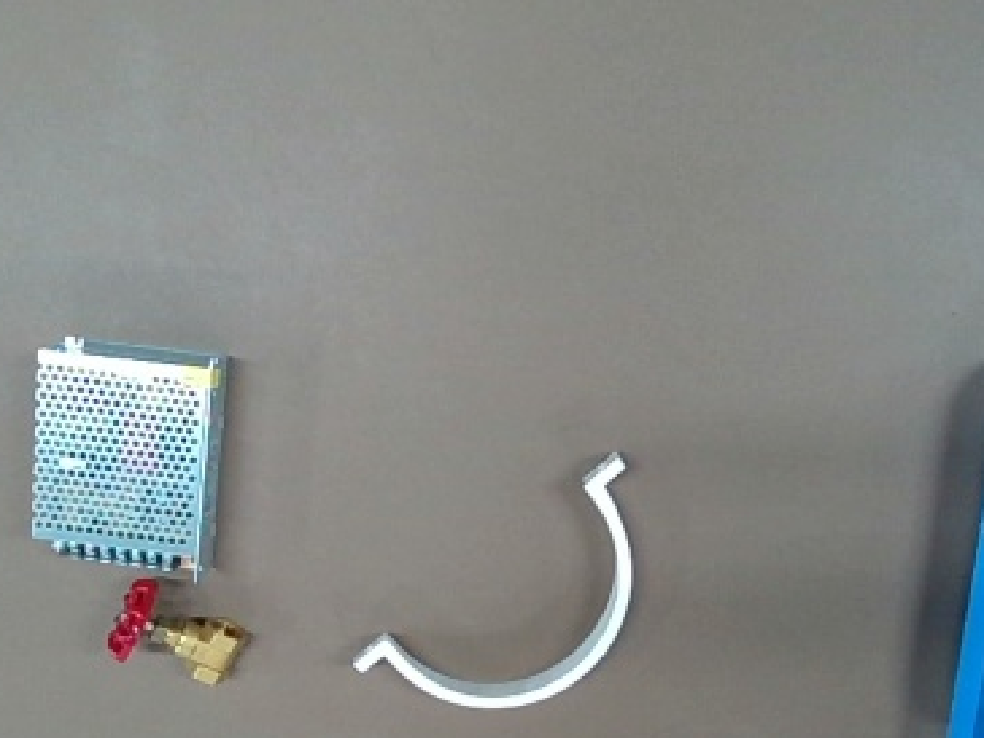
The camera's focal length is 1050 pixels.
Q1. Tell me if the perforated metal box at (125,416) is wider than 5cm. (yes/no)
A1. Yes.

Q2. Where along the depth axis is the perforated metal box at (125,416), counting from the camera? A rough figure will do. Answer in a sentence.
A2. The perforated metal box at (125,416) sits about 59cm away.

